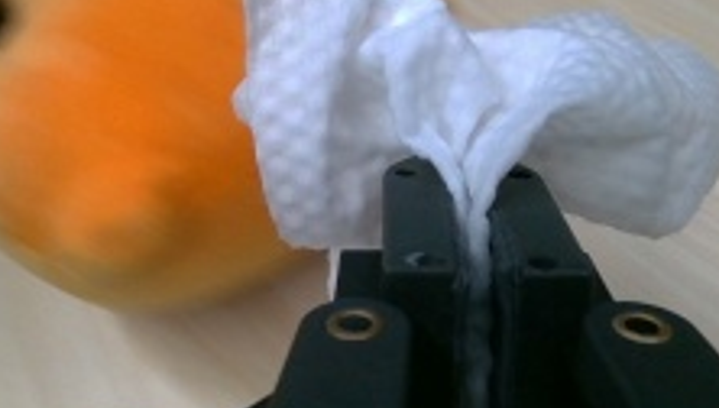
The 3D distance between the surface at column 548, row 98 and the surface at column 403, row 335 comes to 4.8 cm.
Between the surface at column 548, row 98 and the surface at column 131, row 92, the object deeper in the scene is the surface at column 131, row 92.
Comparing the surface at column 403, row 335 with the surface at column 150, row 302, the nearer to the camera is the surface at column 403, row 335.
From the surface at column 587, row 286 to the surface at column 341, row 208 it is 4.9 cm.
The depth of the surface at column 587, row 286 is 7.3 cm.
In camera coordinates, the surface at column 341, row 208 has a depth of 11.3 cm.
